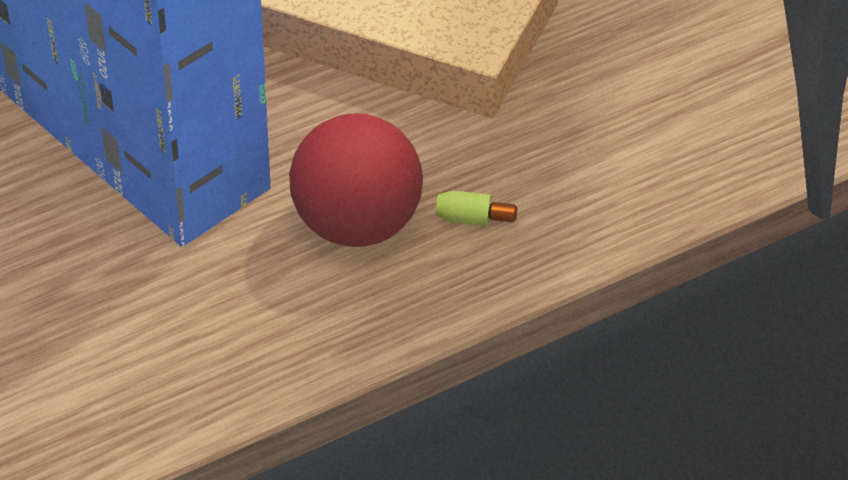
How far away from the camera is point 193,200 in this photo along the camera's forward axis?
3.331 feet

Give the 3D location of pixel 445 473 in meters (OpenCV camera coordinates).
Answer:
(0.021, 0.232, 2.082)

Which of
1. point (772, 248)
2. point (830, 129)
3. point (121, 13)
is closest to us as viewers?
point (830, 129)

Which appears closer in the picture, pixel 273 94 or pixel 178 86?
pixel 178 86

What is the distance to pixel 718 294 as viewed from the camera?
2242 millimetres

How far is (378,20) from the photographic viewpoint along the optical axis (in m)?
1.098

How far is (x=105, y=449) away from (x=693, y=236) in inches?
12.20

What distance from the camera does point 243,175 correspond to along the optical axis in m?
1.034

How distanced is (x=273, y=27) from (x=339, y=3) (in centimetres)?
3.8

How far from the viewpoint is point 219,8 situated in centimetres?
94.3

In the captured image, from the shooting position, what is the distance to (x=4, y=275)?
1019 mm

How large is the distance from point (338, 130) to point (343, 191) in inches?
1.22

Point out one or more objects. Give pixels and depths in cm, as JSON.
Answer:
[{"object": "plug", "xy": [473, 208], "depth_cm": 103.5}]

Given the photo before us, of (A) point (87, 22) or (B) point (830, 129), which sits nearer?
(B) point (830, 129)

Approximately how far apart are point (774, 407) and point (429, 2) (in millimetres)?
1136

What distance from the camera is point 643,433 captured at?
83.45 inches

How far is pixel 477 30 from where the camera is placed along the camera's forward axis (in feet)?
3.590

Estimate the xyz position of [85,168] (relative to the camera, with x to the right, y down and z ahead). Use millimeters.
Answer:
(-172, -36, 1066)
